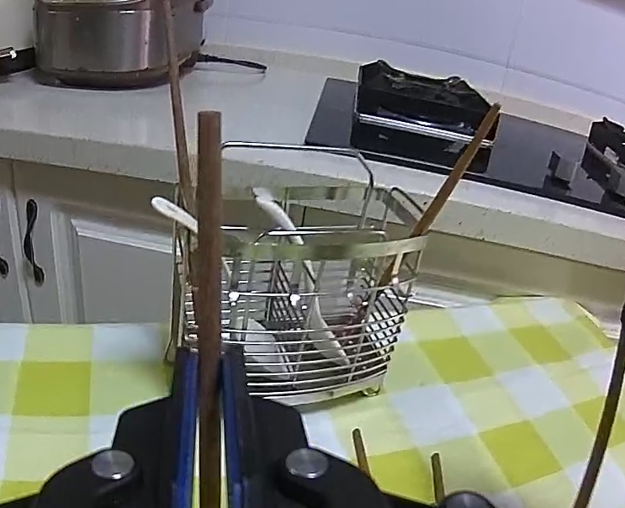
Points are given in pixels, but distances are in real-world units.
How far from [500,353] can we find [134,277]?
45.2 cm

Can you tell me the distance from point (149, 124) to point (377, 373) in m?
0.414

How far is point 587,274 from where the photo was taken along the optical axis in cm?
56.9

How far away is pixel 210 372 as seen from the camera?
0.382 feet

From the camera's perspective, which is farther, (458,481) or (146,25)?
(146,25)

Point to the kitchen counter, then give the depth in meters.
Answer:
(61, 113), 0.606 meters

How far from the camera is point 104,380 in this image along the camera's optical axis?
356 millimetres

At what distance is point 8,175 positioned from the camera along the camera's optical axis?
0.585m

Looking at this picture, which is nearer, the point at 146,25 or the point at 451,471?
the point at 451,471

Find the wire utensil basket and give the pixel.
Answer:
[297,306]

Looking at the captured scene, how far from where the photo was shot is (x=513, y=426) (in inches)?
15.30

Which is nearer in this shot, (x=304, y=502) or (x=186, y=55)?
(x=304, y=502)

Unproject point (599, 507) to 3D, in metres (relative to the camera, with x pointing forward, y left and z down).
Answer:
(0.319, -0.229, 0.189)

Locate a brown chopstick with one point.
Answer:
(209,272)

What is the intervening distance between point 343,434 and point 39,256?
505 millimetres

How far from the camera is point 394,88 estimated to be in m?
0.705

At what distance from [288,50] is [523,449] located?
0.903 meters

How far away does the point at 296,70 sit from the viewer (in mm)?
1032

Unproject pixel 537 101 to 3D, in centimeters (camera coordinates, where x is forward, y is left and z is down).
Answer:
(103.2, -50.5, -32.1)

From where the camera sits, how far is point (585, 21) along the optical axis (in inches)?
36.70
